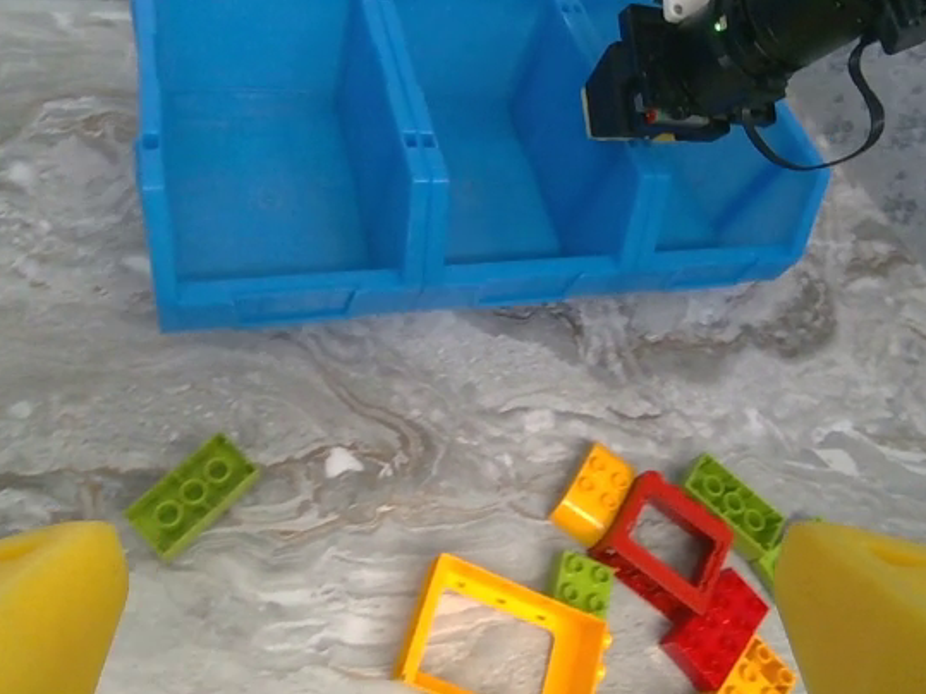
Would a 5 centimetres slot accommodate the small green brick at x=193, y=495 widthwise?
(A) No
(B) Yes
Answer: B
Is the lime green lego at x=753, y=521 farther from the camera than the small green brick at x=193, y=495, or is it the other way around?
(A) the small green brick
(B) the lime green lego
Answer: B
